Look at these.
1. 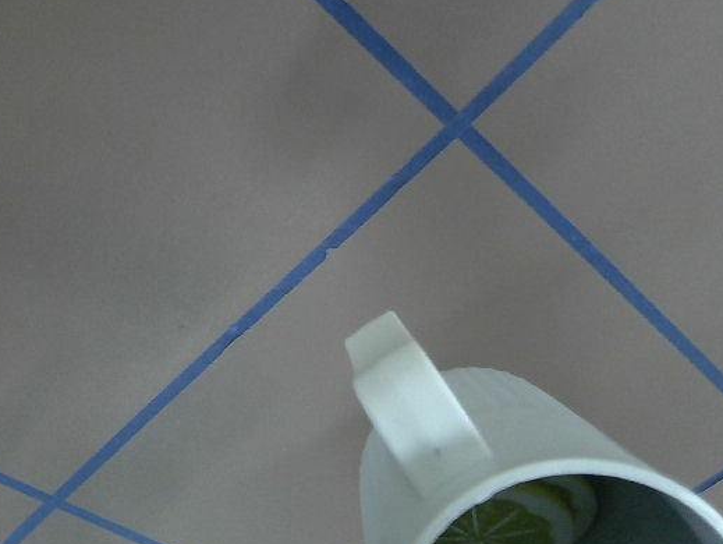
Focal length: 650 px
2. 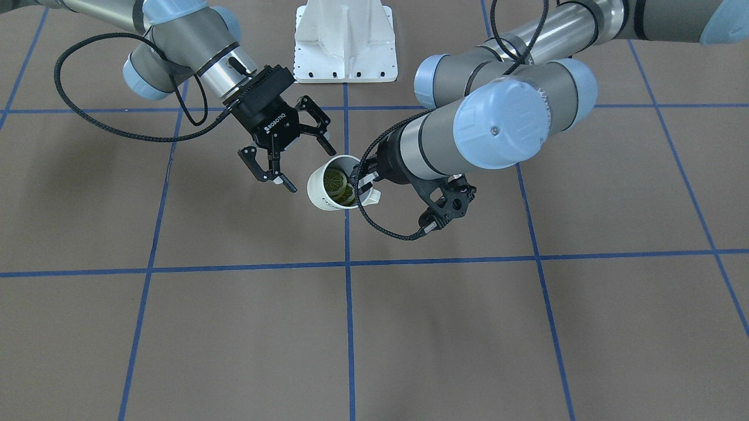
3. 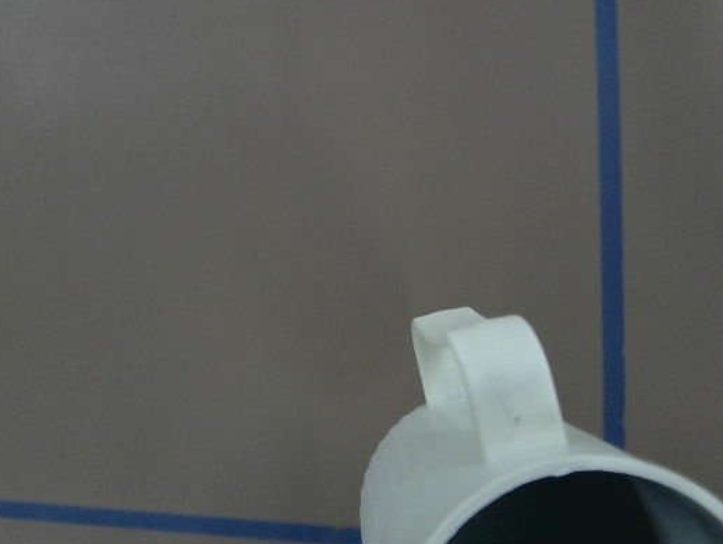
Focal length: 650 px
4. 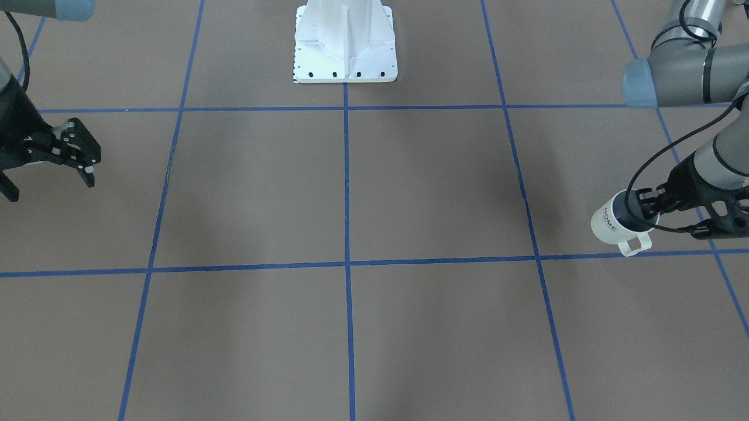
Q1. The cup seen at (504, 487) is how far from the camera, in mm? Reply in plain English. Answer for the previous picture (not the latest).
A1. I'd say 145 mm.

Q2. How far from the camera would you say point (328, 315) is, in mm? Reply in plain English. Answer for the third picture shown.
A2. Estimated at 322 mm.

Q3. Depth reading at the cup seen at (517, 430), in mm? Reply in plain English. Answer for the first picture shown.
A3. The camera is 220 mm from the cup seen at (517, 430).

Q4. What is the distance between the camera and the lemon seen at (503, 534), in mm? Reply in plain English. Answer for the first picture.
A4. The lemon seen at (503, 534) sits about 226 mm away.

